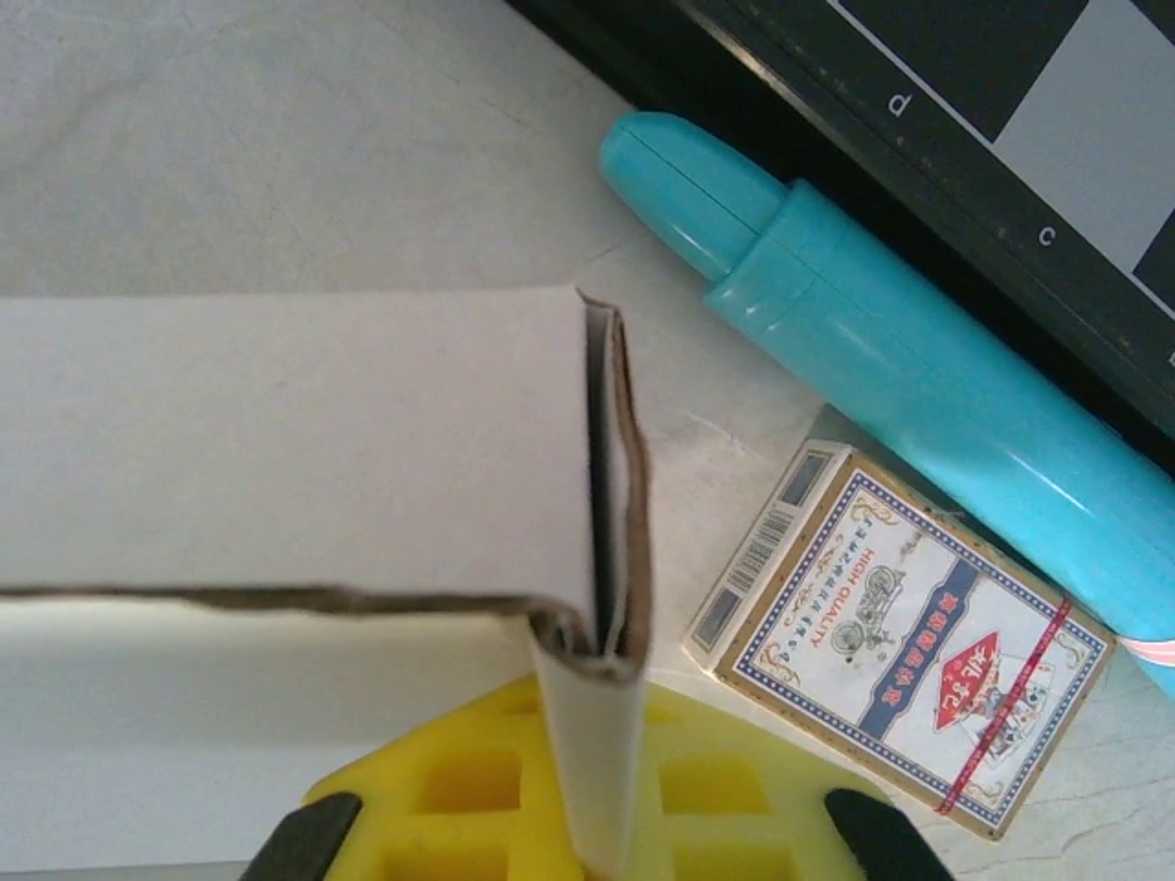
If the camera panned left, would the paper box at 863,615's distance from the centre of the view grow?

yes

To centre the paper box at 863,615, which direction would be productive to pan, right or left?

right

